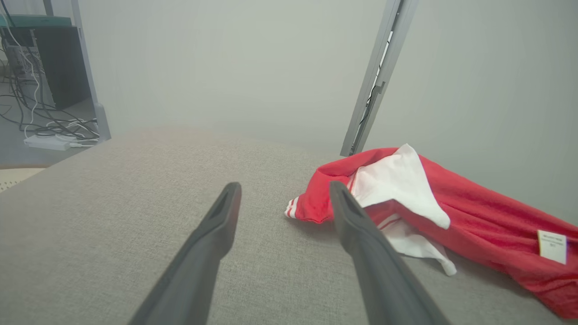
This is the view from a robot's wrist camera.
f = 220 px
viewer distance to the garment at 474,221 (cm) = 25.4
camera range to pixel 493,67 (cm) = 58.8
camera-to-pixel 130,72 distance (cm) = 74.2
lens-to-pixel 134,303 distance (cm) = 17.3
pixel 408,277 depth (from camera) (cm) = 6.1
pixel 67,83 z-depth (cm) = 121.6
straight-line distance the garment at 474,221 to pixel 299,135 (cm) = 56.5
